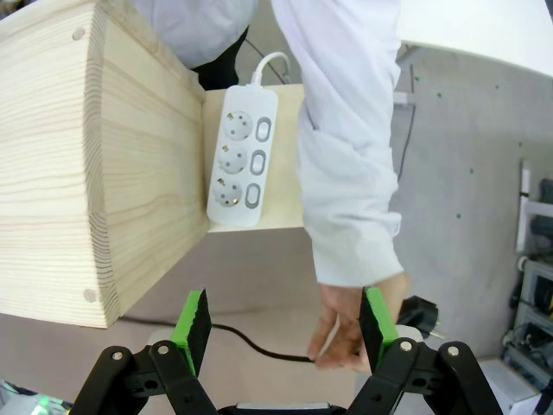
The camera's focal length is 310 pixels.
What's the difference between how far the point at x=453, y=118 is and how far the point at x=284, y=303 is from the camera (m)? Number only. 0.85
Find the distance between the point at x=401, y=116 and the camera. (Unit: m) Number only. 1.35
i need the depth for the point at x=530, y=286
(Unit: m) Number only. 1.31
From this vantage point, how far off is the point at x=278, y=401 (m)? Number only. 0.52
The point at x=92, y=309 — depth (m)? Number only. 0.14
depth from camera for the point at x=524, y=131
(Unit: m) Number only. 1.37
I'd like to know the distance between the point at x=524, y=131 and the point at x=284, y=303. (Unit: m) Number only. 1.78
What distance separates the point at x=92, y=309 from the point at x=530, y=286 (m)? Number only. 1.95
